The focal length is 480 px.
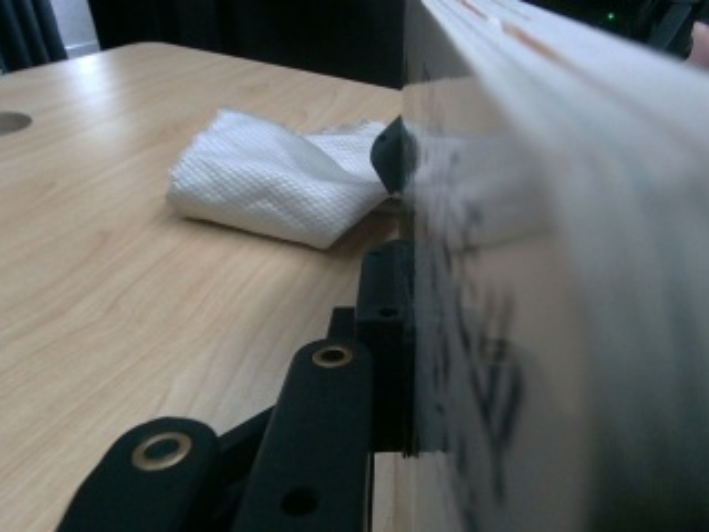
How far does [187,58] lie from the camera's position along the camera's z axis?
1.680 feet

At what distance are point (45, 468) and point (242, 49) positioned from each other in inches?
55.94

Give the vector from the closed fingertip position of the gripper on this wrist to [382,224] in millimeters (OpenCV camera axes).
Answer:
(-3, -30, 156)

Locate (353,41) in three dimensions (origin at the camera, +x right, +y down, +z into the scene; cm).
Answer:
(-0.1, -55.3, 117.9)

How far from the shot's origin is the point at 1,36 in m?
1.946

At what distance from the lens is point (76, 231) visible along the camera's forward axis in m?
0.249

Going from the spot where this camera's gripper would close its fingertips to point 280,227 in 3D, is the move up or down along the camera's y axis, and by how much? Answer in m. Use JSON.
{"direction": "up", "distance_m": 0.026}

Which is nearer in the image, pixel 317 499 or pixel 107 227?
pixel 317 499

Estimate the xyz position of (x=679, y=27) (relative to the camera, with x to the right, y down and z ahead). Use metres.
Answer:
(0.120, -0.088, 0.168)

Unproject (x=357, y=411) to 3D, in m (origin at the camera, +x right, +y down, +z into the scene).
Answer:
(0.001, 0.021, 0.068)

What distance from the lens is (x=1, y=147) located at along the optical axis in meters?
0.320

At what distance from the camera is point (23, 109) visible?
1.225 feet

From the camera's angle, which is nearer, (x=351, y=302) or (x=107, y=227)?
(x=351, y=302)

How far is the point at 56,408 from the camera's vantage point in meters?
0.166

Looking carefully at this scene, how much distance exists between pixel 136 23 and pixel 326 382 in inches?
57.42

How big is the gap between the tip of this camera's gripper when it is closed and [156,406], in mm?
111

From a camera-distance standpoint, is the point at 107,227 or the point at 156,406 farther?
the point at 107,227

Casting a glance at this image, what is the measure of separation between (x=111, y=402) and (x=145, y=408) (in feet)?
0.039

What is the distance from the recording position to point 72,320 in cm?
19.9

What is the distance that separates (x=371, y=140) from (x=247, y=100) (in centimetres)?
15.9

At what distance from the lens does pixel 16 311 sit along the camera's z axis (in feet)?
0.664

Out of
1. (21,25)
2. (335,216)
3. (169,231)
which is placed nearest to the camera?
(335,216)

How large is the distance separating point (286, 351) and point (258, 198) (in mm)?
85

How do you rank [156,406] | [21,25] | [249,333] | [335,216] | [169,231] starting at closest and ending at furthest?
[156,406] < [249,333] < [335,216] < [169,231] < [21,25]

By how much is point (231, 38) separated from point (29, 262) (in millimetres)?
1335

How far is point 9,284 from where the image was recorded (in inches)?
8.45

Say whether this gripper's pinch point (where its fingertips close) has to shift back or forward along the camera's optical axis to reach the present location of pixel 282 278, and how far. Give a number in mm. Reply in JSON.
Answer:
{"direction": "forward", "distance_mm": 115}
